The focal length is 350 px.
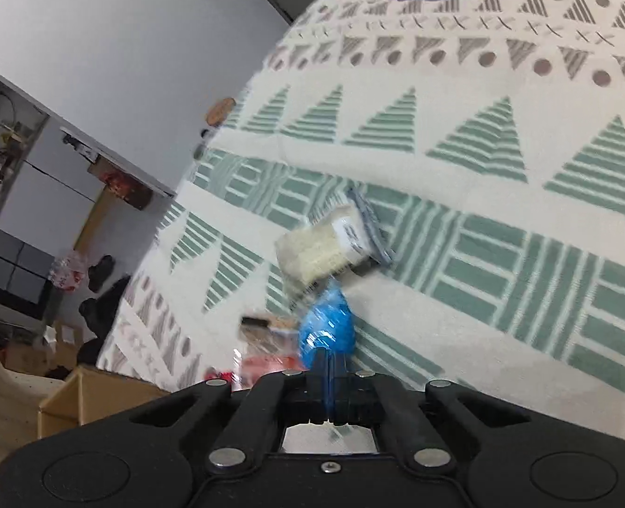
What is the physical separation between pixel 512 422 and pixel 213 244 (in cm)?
29.1

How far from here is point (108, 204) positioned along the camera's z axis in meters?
2.003

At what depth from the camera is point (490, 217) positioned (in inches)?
6.61

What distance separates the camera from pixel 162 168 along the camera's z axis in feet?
3.942

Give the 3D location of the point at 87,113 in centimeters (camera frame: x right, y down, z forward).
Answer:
(-76.4, -48.4, 93.7)

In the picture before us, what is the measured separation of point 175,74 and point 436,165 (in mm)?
1227

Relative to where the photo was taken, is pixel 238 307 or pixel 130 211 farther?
pixel 130 211

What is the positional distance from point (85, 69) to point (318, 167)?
1.123 metres

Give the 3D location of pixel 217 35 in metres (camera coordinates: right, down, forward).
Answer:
(-0.376, -0.846, 1.132)

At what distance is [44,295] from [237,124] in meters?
2.916

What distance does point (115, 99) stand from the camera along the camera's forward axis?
98.5 centimetres

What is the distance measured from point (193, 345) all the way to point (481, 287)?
0.225 m

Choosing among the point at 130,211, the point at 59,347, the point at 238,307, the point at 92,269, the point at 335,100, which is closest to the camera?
the point at 238,307

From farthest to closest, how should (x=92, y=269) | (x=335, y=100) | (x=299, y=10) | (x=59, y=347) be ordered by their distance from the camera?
(x=92, y=269) → (x=59, y=347) → (x=299, y=10) → (x=335, y=100)

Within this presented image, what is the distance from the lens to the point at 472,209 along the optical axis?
17.7 centimetres

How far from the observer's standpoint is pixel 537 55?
18.4cm

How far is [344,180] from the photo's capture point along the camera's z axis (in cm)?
24.8

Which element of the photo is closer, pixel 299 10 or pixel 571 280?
pixel 571 280

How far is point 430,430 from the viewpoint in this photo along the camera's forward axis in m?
0.063

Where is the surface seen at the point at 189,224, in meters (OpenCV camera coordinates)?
(-0.131, -0.032, 0.357)

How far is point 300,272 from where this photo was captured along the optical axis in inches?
8.60

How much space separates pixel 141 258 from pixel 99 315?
1.735 ft

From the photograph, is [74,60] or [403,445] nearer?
[403,445]
